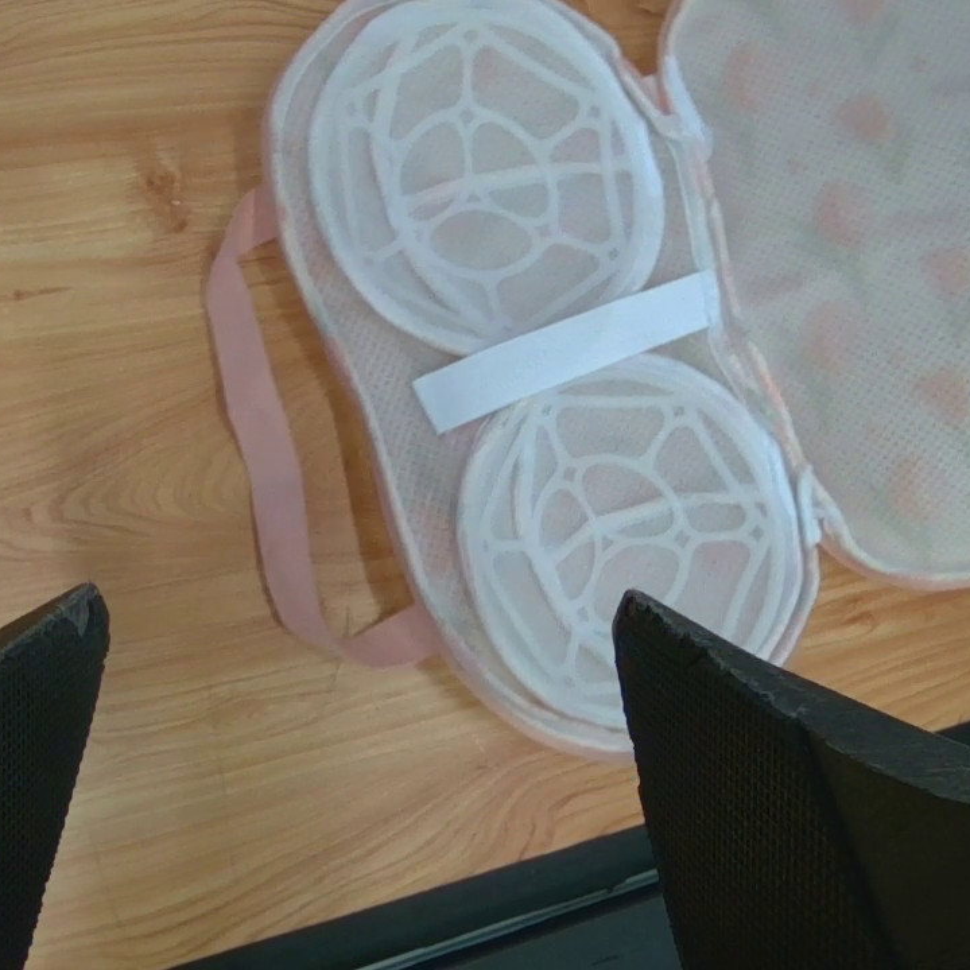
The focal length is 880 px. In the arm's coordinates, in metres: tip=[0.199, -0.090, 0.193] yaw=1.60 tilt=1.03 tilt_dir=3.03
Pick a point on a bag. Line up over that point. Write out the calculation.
Bag: at (760, 305)
Spot straight below the gripper: (246, 608)
Gap right in the image ≈ 0.221 m
Gap up in the image ≈ 0.135 m
Image right, in the arm's axes = (cos(yaw), sin(yaw)) = (cos(1.60), sin(1.60)) = (-0.029, 1.000)
Image up, in the arm's axes = (-sin(yaw), cos(yaw)) = (-1.000, -0.029)
Move = gap right × image right + gap up × image up = 0.221 × (-0.029, 1.000) + 0.135 × (-1.000, -0.029) = (-0.141, 0.217) m
Target = tip + move = (0.199, -0.090) + (-0.141, 0.217) = (0.058, 0.127) m
Length of the move = √((-0.141)² + 0.217²) = 0.259 m
Lined up already (within 0.02 m)? 0.259 ≥ 0.02, so no
